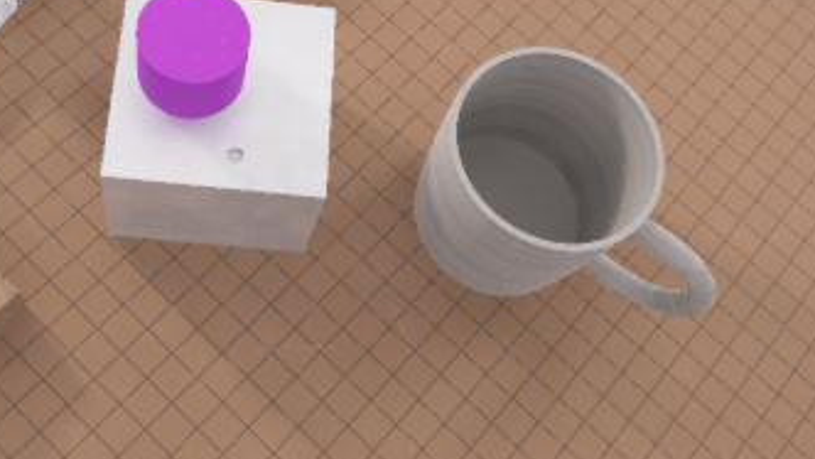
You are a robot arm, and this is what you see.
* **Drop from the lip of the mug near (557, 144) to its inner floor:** 0.067m
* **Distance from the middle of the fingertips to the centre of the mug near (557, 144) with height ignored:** 0.184m
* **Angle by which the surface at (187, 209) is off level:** 90 degrees
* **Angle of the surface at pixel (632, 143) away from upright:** 1 degree
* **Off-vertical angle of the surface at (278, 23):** 90 degrees
